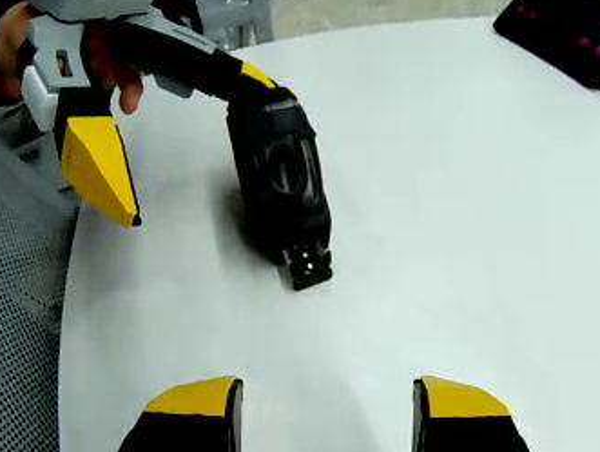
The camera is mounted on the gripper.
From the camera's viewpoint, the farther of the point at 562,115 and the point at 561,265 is the point at 562,115.
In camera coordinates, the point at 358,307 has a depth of twenty-one centimetres.
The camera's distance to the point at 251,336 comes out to twenty centimetres.
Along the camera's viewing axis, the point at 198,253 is twenty-five centimetres out.
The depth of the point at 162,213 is twenty-seven centimetres.
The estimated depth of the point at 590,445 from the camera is thirteen centimetres.
